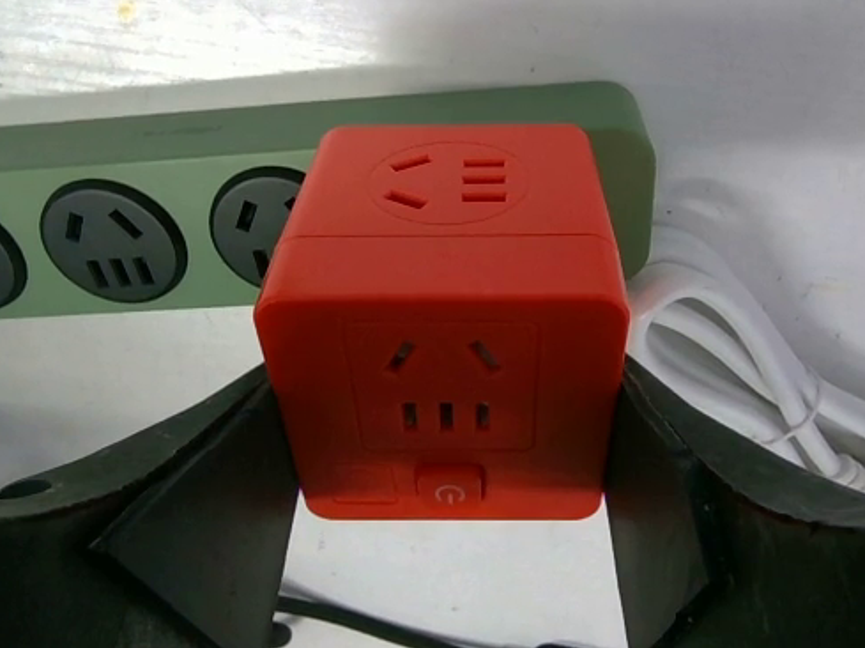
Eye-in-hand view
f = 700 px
**Question:** Which one, the red cube at [444, 324] or the strip, is not the leftmost of the two?
a. the strip
b. the red cube
**Answer:** b

**Question:** Which way, left or right, is the wrong direction to pan the camera to centre the strip?
a. right
b. left
**Answer:** a

**Question:** If a lamp at the camera lit two equally pale objects, which would get more light, the red cube at [444, 324] or the strip?
a. the strip
b. the red cube
**Answer:** b

**Question:** In a depth map coloured red for near and blue for far, would the strip be redder than the red cube at [444, 324]?
a. yes
b. no
**Answer:** b

